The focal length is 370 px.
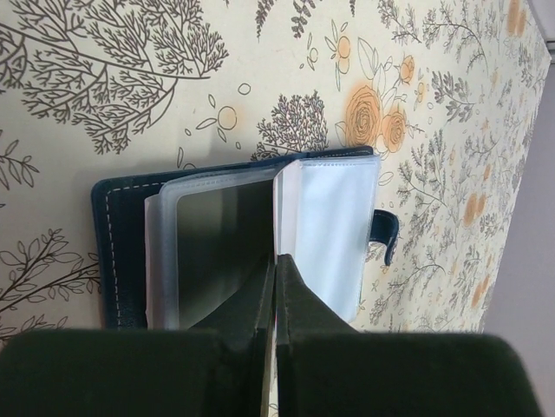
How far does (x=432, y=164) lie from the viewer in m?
0.301

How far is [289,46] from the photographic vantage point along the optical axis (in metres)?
0.157

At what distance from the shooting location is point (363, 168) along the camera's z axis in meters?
0.198

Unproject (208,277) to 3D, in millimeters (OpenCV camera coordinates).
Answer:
(-25, 25, 137)

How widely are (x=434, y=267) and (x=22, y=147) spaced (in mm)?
348

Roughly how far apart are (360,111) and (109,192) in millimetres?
145

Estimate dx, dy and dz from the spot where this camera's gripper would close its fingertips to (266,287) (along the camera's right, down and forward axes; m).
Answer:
(-0.003, 0.002, -0.044)

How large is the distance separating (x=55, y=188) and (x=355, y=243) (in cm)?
15.2

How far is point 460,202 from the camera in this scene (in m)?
0.376

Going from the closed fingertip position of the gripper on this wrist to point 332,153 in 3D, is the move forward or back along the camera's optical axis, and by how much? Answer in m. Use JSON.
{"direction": "forward", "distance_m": 0.044}

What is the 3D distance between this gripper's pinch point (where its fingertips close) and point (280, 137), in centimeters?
5.4

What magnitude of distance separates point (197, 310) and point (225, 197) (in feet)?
0.141

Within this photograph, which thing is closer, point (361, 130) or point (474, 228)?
point (361, 130)

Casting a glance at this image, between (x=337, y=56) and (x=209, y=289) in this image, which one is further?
(x=337, y=56)

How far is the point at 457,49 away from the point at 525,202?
1.461 feet

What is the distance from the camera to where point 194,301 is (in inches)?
5.31

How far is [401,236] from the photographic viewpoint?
0.287 metres

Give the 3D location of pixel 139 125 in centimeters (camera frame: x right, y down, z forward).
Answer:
(-4.3, -2.6, 11.7)

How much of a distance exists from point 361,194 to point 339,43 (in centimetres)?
7.7

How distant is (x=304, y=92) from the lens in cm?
17.1

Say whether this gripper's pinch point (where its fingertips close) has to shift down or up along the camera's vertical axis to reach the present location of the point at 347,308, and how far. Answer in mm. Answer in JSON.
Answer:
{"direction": "down", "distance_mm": 40}

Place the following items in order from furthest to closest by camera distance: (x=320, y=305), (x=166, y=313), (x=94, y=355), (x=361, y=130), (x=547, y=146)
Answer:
(x=547, y=146) > (x=361, y=130) > (x=166, y=313) > (x=320, y=305) > (x=94, y=355)

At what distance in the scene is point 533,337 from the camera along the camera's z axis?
0.609m

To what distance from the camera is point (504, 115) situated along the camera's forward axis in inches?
17.01

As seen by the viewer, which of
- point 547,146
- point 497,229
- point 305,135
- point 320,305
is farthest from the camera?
point 547,146

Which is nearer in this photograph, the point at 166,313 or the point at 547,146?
the point at 166,313

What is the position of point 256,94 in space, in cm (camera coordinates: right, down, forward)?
(-0.9, -4.6, 15.0)
